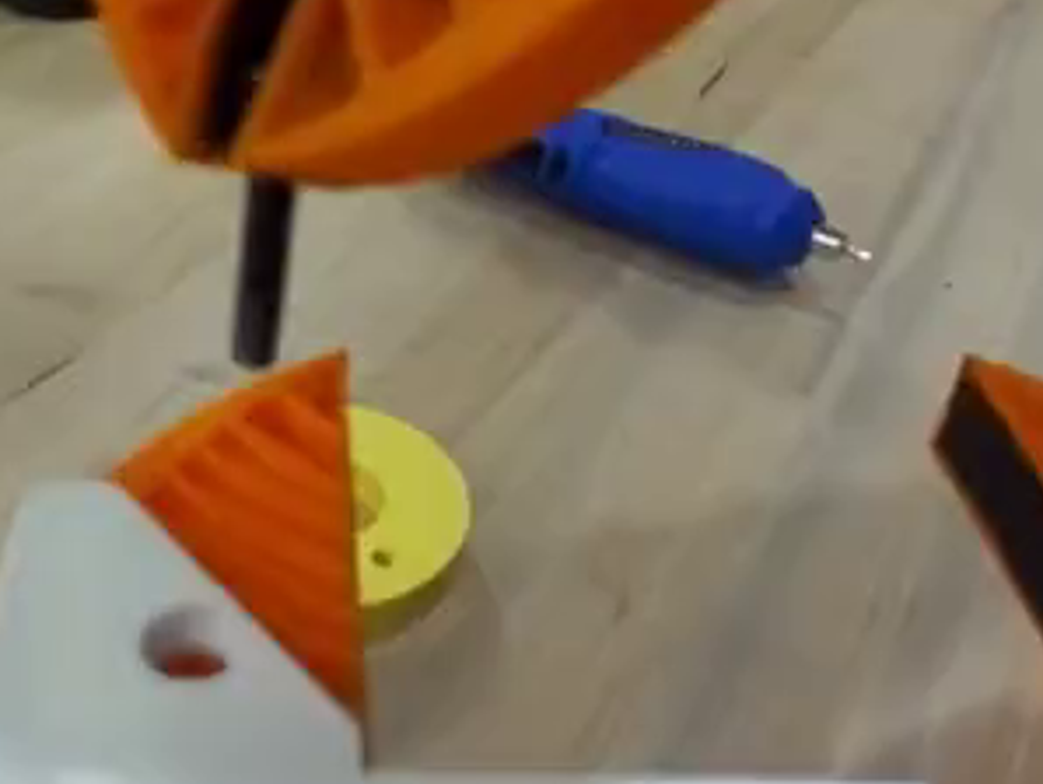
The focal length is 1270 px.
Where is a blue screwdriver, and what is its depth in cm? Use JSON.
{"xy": [670, 190], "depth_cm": 51.8}
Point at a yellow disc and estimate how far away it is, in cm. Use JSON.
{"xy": [407, 481], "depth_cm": 39.4}
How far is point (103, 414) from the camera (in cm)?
44.0
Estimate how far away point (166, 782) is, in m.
0.10
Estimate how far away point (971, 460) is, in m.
0.16
